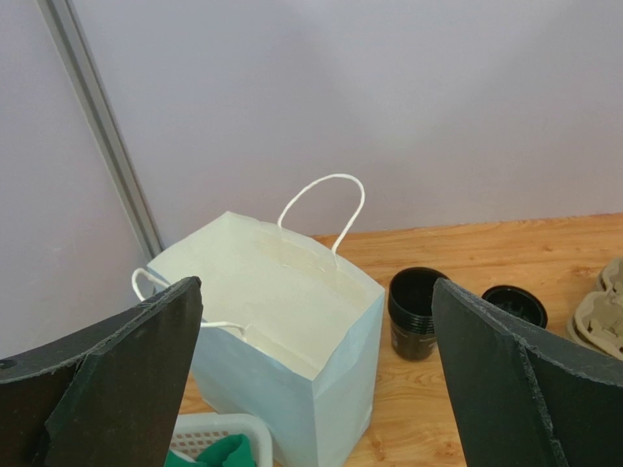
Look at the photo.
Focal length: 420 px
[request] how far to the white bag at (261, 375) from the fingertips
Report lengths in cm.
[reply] 25.4 cm
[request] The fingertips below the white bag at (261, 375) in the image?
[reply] no
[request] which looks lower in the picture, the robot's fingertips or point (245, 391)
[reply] point (245, 391)
